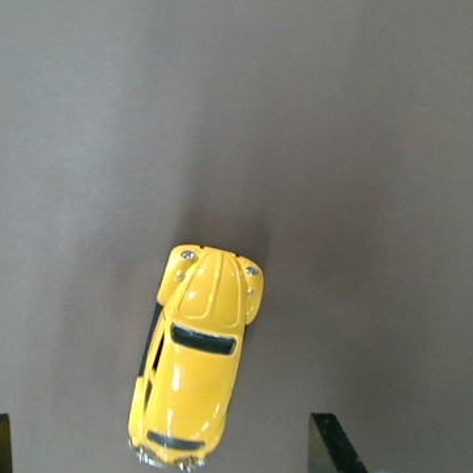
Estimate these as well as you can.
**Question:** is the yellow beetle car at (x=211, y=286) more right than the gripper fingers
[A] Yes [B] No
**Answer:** [A]

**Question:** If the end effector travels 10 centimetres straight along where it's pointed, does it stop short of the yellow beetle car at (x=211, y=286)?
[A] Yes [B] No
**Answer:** [B]

